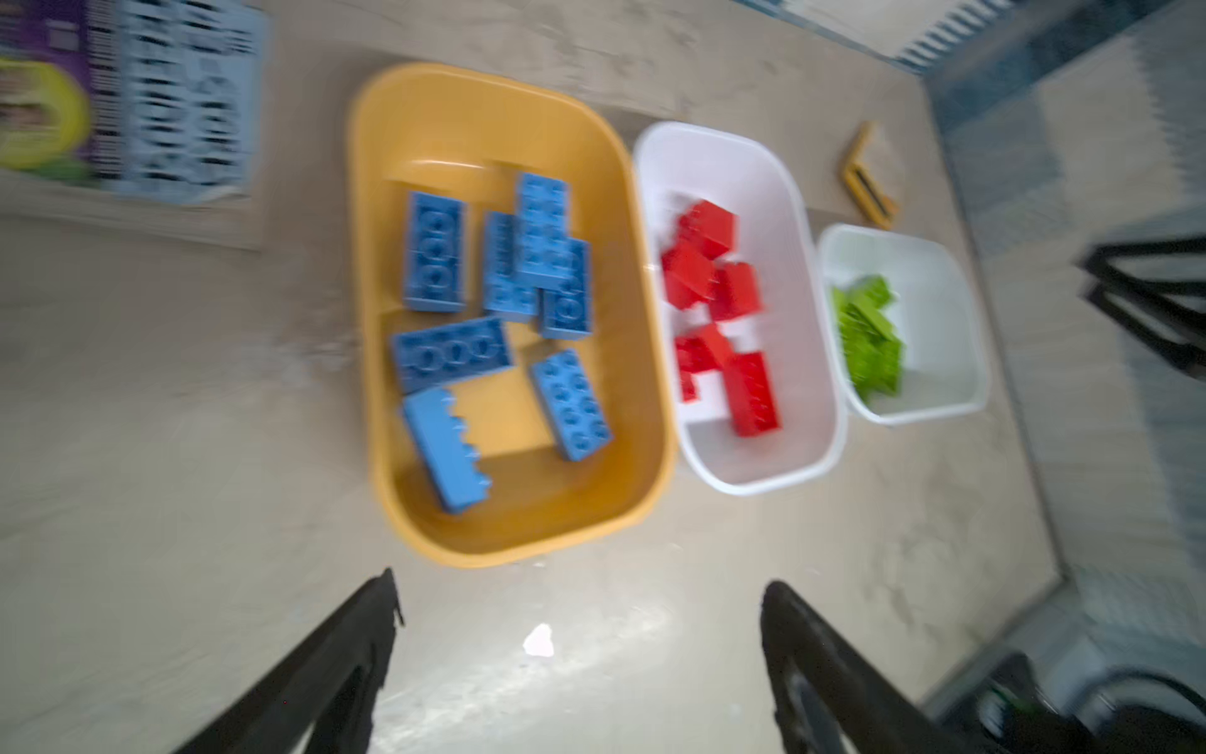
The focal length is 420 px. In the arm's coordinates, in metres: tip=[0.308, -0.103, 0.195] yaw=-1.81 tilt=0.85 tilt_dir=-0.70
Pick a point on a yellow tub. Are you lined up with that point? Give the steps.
Yellow tub: pixel (520, 548)
Going straight down, the gripper lands at: (462, 549)
Offset right in the image ≈ 0.027 m
Offset up in the image ≈ -0.002 m
Image right, in the arm's axes = (cos(yaw), sin(yaw)) = (cos(-1.81), sin(-1.81)) = (-0.237, -0.972)
Image up, in the arm's axes = (-sin(yaw), cos(yaw)) = (0.972, -0.237)
Move = offset right × image right + offset up × image up = 0.027 × (-0.237, -0.972) + (-0.002) × (0.972, -0.237) = (-0.008, -0.026) m
New position = tip + move = (0.308, -0.103) + (-0.008, -0.026) = (0.300, -0.129) m
Distance to move = √((-0.008)² + (-0.026)²) = 0.027 m
Lined up (within 0.02 m)? 0.027 ≥ 0.02, so no
